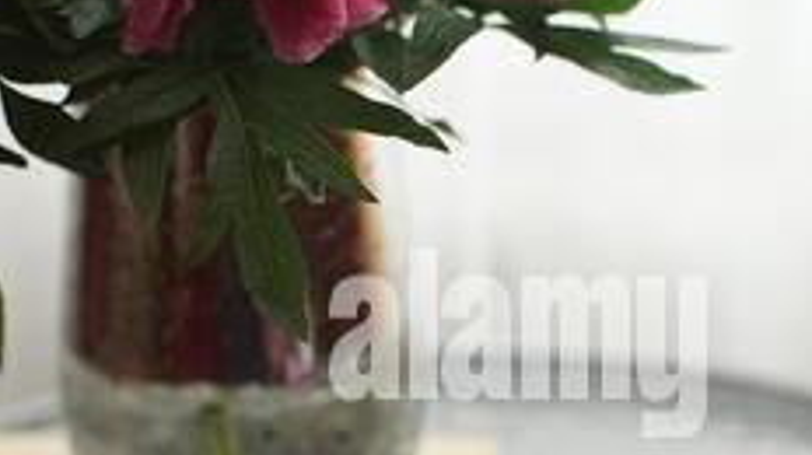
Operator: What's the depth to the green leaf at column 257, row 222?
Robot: 102.2 centimetres
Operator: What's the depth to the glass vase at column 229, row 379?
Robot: 119.4 centimetres
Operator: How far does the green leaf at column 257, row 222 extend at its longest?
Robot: 9.6 centimetres
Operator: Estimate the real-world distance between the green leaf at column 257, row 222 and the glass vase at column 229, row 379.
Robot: 18.3 centimetres
